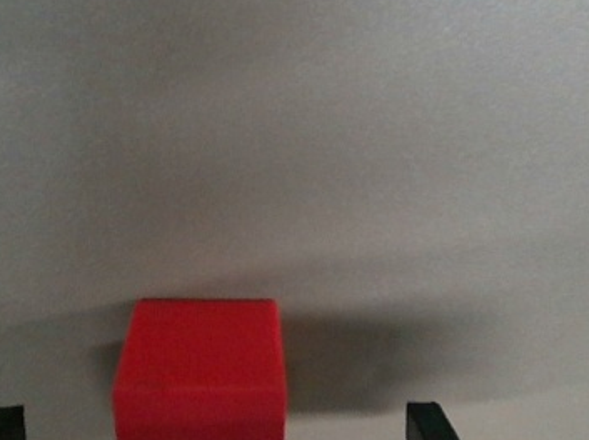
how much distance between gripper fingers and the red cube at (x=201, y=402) 3.7cm
